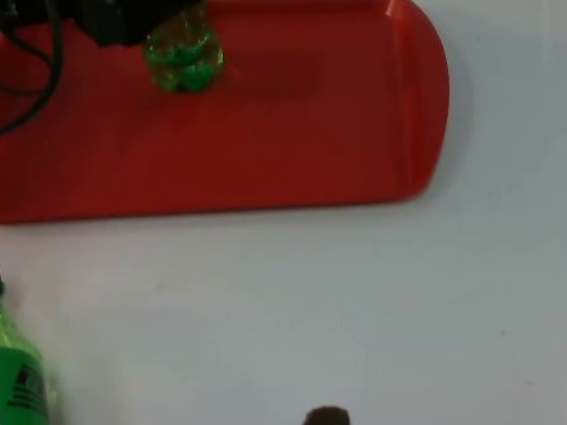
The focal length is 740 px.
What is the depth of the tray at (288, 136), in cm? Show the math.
True size ≈ 32.9 cm
Opposite edges: (37, 115), (450, 91)
Size in the image = √((450 - 37)² + (115 - 91)²) = 414 px
Distance = focal length × true size / size in the image = 740 × 32.9 / 414 = 58.8 cm
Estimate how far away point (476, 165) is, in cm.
55.4
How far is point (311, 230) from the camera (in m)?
0.52
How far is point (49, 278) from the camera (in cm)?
49.8
